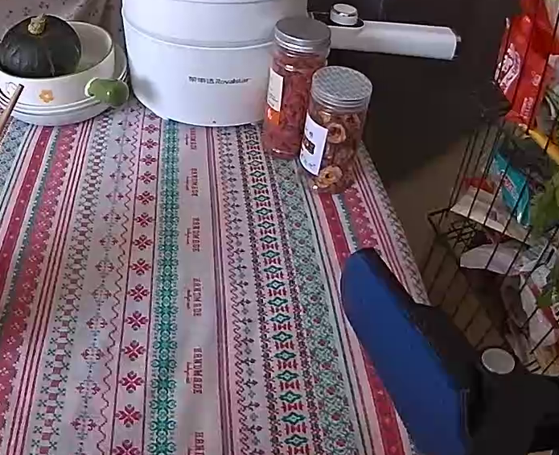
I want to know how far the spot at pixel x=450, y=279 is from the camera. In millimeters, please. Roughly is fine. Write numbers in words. Six hundred thirty-five millimetres.
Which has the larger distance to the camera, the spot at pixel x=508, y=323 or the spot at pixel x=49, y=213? The spot at pixel x=508, y=323.
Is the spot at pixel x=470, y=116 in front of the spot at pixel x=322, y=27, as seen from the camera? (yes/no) No.
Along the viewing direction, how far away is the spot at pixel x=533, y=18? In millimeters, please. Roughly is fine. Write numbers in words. Four hundred fourteen millimetres.
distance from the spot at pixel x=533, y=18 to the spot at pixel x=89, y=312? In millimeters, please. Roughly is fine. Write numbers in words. Four hundred eighty-eight millimetres.
